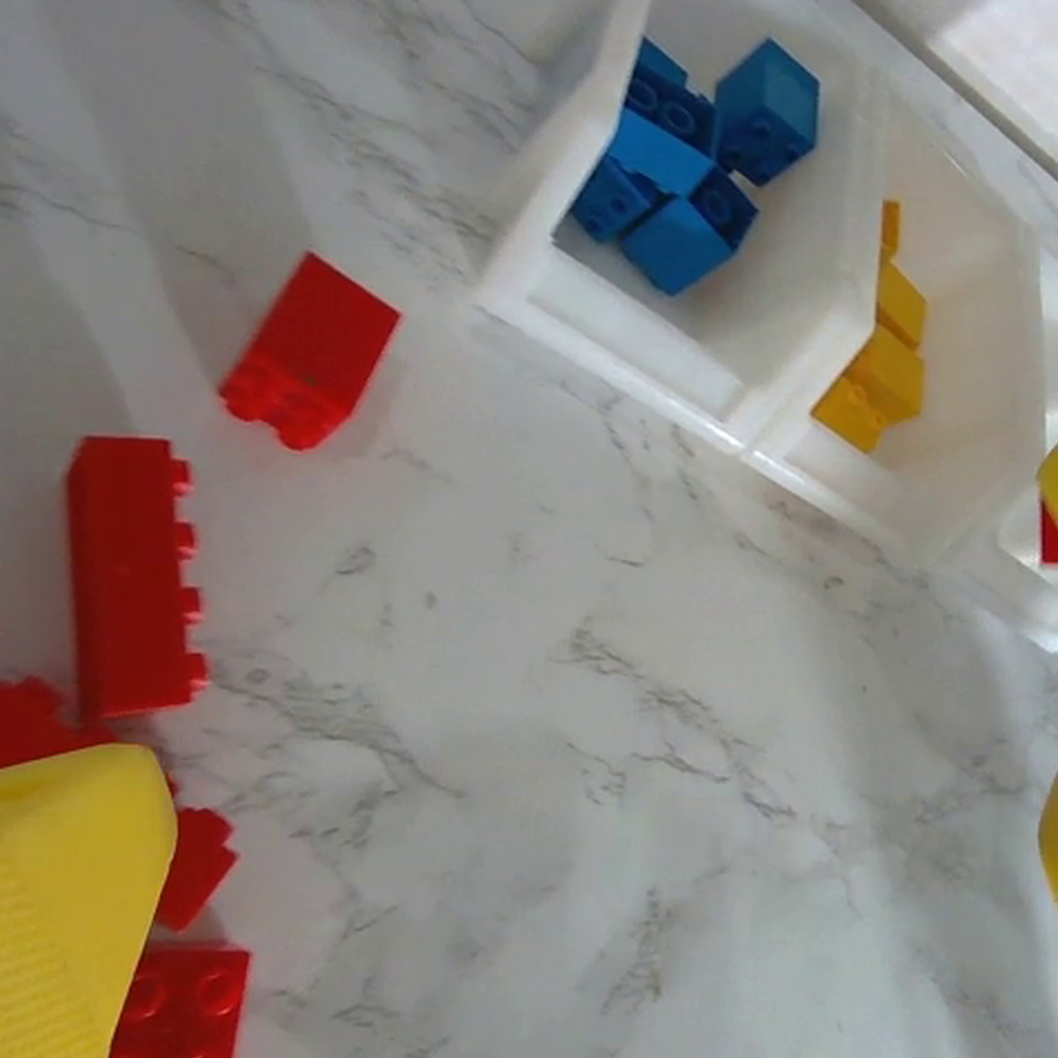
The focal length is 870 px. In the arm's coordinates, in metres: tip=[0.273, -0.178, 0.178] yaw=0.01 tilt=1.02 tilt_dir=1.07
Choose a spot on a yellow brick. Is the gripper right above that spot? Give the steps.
Yellow brick: pixel (899, 301)
Spot straight below the gripper: (198, 801)
Offset right in the picture ≈ 0.275 m
Offset up in the picture ≈ 0.236 m
Picture right, in the arm's axes = (cos(yaw), sin(yaw)) = (cos(0.01), sin(0.01)) = (1.000, 0.010)
Picture up, in the arm's axes = (-sin(yaw), cos(yaw)) = (-0.010, 1.000)
Move = offset right × picture right + offset up × picture up = 0.275 × (1.000, 0.010) + 0.236 × (-0.010, 1.000) = (0.273, 0.239) m
New position = tip + move = (0.273, -0.178) + (0.273, 0.239) = (0.546, 0.061) m
Length of the move = √(0.273² + 0.239²) = 0.363 m
Lined up (within 0.02 m)? 0.363 ≥ 0.02, so no
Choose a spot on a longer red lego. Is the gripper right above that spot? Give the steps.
Longer red lego: pixel (138, 667)
Spot straight below the gripper: (198, 801)
Offset right in the picture ≈ -0.025 m
Offset up in the picture ≈ 0.027 m
Picture right, in the arm's axes = (cos(yaw), sin(yaw)) = (cos(0.01), sin(0.01)) = (1.000, 0.010)
Picture up, in the arm's axes = (-sin(yaw), cos(yaw)) = (-0.010, 1.000)
Move = offset right × picture right + offset up × picture up = -0.025 × (1.000, 0.010) + 0.027 × (-0.010, 1.000) = (-0.025, 0.027) m
New position = tip + move = (0.273, -0.178) + (-0.025, 0.027) = (0.248, -0.151) m
Length of the move = √((-0.025)² + 0.027²) = 0.037 m
Lined up (within 0.02 m)? 0.037 ≥ 0.02, so no
